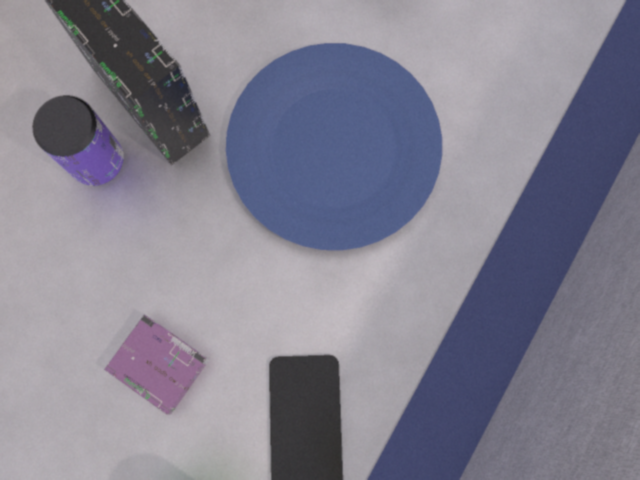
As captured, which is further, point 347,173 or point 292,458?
point 347,173

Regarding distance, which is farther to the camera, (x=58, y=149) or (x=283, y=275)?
(x=283, y=275)

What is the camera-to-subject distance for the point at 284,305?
0.919 metres

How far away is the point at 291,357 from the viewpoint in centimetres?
89.9

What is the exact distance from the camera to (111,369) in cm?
87.8

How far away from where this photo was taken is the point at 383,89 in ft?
3.142

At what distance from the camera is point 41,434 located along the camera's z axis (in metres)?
0.893

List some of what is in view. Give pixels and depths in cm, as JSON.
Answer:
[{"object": "plate", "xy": [334, 146], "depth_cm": 95.1}, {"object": "can", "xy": [77, 140], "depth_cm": 83.1}]

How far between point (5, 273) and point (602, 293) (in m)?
0.850

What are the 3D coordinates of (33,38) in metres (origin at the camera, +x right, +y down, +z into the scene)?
(-0.344, -0.242, 0.984)

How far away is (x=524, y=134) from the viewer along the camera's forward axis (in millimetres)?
956

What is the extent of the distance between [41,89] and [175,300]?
302 mm

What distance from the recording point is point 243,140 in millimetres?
943

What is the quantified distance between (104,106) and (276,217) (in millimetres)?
247

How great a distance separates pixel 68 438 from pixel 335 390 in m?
0.295

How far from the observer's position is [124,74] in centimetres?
75.6

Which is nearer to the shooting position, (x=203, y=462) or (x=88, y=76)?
(x=203, y=462)

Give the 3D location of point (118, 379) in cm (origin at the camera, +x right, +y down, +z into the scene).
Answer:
(-21.5, 14.9, 87.6)
